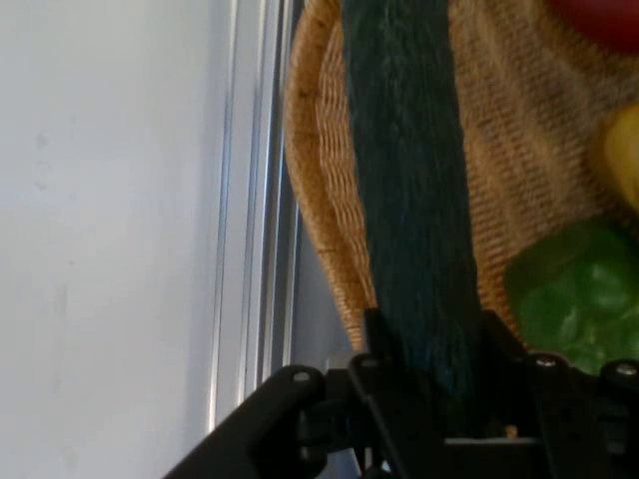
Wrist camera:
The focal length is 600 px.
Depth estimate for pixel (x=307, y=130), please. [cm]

Roughly 37.9 centimetres.

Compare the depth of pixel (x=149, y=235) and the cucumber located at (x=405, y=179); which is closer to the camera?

The cucumber located at (x=405, y=179), it seems.

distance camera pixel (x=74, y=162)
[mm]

It's roughly 410 millimetres from the lens.

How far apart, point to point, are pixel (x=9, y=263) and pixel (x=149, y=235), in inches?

Roughly 3.9 inches in a straight line.

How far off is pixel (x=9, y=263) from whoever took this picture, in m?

Maybe 0.392 metres.

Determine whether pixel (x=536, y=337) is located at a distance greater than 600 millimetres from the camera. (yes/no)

no

